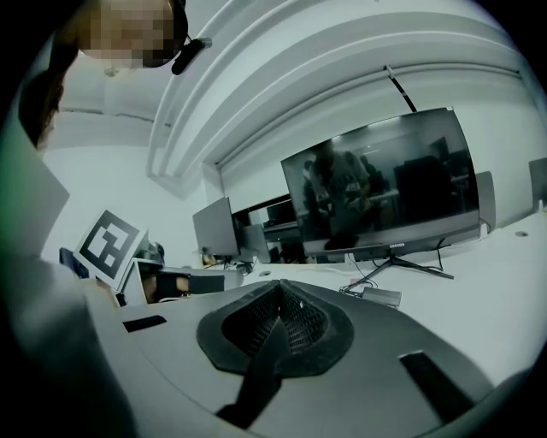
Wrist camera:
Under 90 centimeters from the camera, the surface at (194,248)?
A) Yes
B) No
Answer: B)
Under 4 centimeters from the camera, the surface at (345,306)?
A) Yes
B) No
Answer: B)
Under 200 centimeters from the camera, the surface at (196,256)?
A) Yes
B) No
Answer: A)
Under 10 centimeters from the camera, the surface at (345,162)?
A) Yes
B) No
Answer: B)
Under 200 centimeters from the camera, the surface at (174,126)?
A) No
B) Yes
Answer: B)
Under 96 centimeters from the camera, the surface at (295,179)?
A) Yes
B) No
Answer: A)
